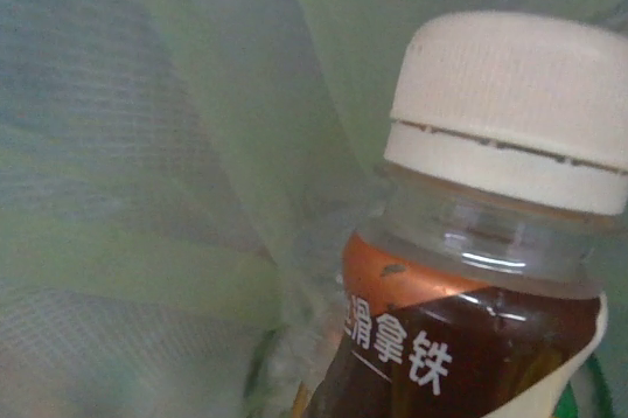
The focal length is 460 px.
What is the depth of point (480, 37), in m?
0.06
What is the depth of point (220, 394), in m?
0.30
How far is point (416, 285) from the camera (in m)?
0.06
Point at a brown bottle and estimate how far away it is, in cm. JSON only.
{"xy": [478, 311], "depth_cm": 5.8}
